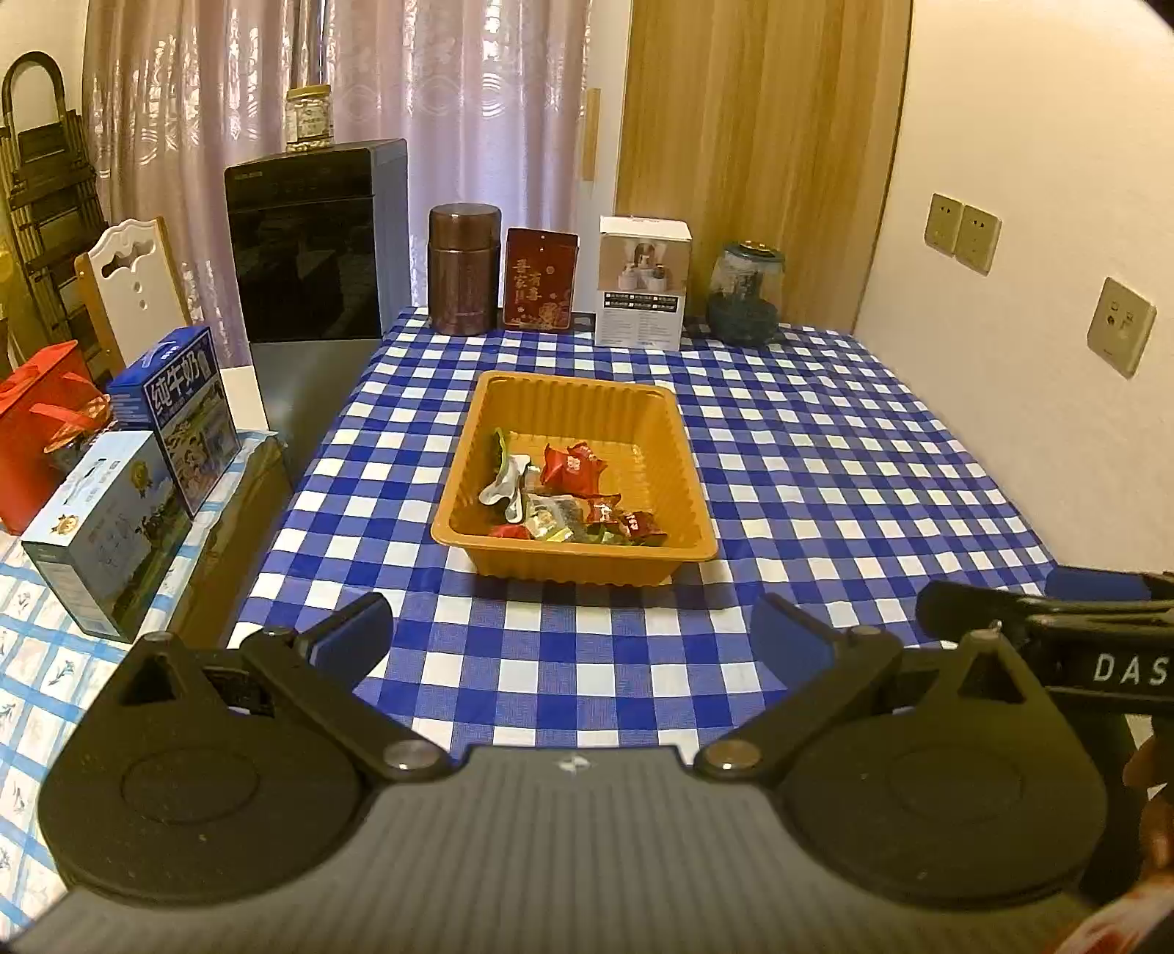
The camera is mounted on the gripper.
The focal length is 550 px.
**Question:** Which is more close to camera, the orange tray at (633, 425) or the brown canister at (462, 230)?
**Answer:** orange tray

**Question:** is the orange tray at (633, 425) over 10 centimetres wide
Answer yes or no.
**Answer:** yes

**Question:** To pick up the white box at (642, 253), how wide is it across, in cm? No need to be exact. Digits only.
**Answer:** 13

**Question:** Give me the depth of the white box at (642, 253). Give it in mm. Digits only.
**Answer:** 751

